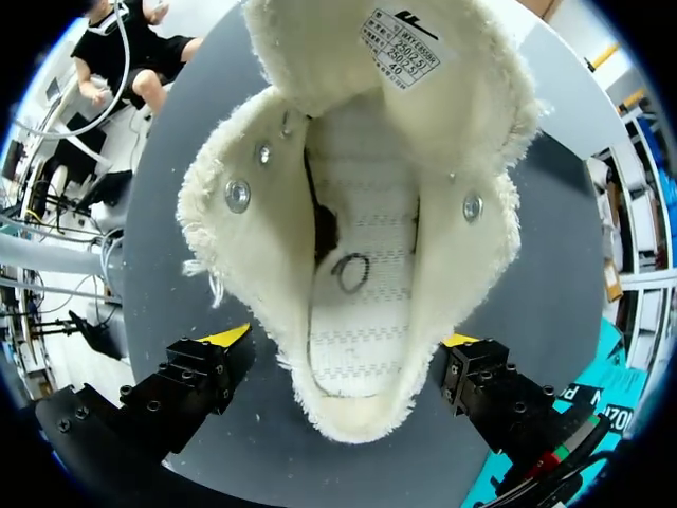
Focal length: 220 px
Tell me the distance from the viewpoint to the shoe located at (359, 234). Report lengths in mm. ~140 mm
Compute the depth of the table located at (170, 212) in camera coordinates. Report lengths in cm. ~14.2 cm
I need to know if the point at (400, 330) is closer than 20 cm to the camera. Yes
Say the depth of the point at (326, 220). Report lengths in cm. ~13.9 cm
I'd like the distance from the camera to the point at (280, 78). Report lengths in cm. ~5.2 cm
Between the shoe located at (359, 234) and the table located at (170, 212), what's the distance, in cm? ~15.0 cm
